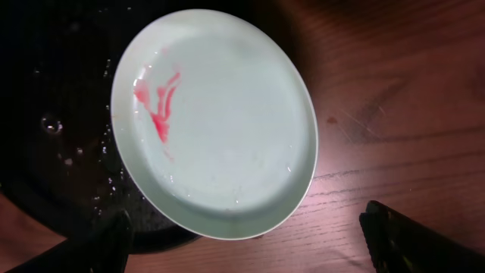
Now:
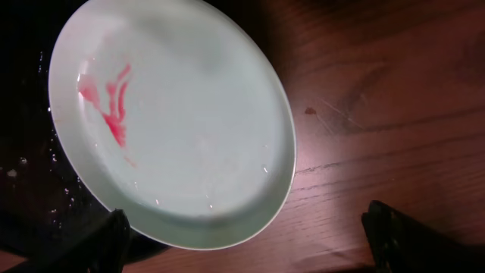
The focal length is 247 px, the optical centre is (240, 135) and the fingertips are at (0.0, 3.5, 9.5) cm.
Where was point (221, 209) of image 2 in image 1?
[245, 205]
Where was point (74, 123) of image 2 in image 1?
[127, 119]
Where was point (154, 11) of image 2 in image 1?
[207, 28]
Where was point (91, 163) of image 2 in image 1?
[136, 156]
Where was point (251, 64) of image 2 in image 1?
[282, 75]
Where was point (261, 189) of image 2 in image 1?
[283, 188]
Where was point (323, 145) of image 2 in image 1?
[342, 153]
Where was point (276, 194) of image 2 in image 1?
[296, 192]
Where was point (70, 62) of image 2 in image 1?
[132, 68]
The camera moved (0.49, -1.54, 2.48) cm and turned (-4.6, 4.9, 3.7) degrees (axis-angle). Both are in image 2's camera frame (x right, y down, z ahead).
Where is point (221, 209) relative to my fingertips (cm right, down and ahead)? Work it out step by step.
Same point in image 1: (245, 205)
Lens distortion: small
Corrected for the turn = (245, 205) rotated by (4.6, -4.9, -3.7) degrees = (228, 184)
Disparity in y = 184 − 209 = -25 px
Pixels from centre = 184 − 135 = 49 px
Depth = (focal length × move down − pixels from centre × move ahead) / disparity = (247 × (-1.54) − 49 × 2.48) / (-25) = (-380.38 − 121.52) / (-25) = -501.9 / (-25) = 20.1 cm
Right of the camera = (x − centre x) × depth / focal length = (221 − 240) × 20.1 / 247 = -1.5 cm
Down from the camera = (y − centre y) × depth / focal length = (209 − 135) × 20.1 / 247 = 6.0 cm
Offset = (right, down, depth) − fingertips = (-1.5, 6.0, 20.1) − (0.0, 3.5, 9.5) = (-1.5, 2.5, 10.6) cm
Between the fingers? no
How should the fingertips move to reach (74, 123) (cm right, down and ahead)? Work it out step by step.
Same point in image 1: (127, 119)
Lens distortion: small
Corrected for the turn = (127, 119) rotated by (4.6, -4.9, -3.7) degrees = (98, 106)
Disparity in x = 98 − 74 = 24 px
Pixels from centre = 98 − 240 = -142 px
Depth = (focal length × move right − pixels from centre × move ahead) / disparity = (247 × 0.49 − (-142) × 2.48) / 24 = (121.03 − (-352.16)) / 24 = 473.19 / 24 = 19.7 cm
Right of the camera ≈ -13.4 cm
Down from the camera ≈ -1.0 cm
Offset = (right, down, depth) − fingertips = (-13.4, -1.0, 19.7) − (0.0, 3.5, 9.5) = (-13.4, -4.5, 10.2) cm
Between the fingers? no
